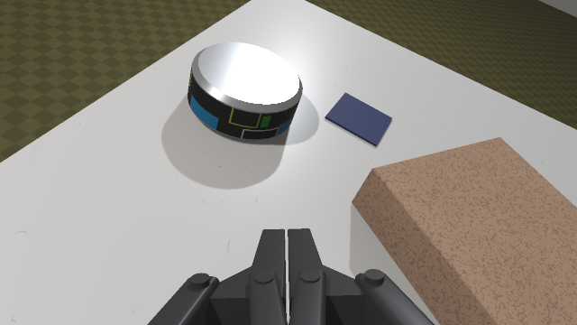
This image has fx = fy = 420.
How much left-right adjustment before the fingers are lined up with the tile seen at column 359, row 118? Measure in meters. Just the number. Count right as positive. 0.067
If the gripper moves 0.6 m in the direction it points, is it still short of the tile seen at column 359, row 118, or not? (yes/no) no
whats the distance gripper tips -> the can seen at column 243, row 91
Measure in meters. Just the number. 0.181
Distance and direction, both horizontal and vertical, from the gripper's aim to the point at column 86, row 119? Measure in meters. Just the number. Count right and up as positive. (-0.133, 0.012)
